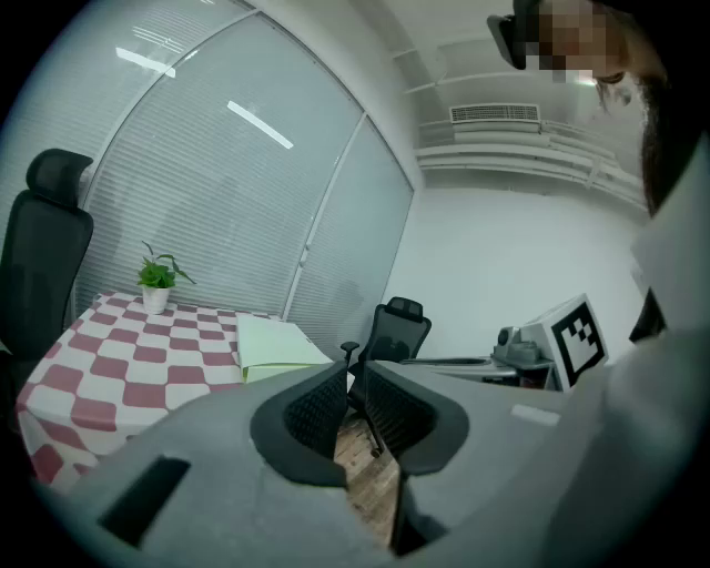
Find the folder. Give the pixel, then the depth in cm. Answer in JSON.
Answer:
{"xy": [279, 347], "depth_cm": 45.3}

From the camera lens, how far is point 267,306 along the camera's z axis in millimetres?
877

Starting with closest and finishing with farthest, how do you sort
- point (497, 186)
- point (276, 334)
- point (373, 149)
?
point (276, 334) < point (373, 149) < point (497, 186)

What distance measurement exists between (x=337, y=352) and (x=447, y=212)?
196.8cm

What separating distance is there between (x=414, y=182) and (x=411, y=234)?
2.244 feet

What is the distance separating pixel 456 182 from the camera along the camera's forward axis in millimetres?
1851

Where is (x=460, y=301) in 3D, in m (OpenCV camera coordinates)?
(1.040, 0.200, 1.492)

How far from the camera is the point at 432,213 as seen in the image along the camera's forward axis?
6.111ft

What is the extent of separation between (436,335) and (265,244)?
162.6cm

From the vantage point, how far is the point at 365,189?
1259 mm

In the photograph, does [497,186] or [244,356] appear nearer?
[244,356]

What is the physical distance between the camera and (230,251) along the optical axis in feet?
2.19

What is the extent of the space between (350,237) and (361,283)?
428mm

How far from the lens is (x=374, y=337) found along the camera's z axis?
1462mm

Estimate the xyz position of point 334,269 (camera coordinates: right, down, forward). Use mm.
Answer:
(-152, -87, 1201)

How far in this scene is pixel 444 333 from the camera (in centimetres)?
149.2

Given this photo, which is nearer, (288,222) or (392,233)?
(288,222)

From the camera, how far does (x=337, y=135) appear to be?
3.037 feet
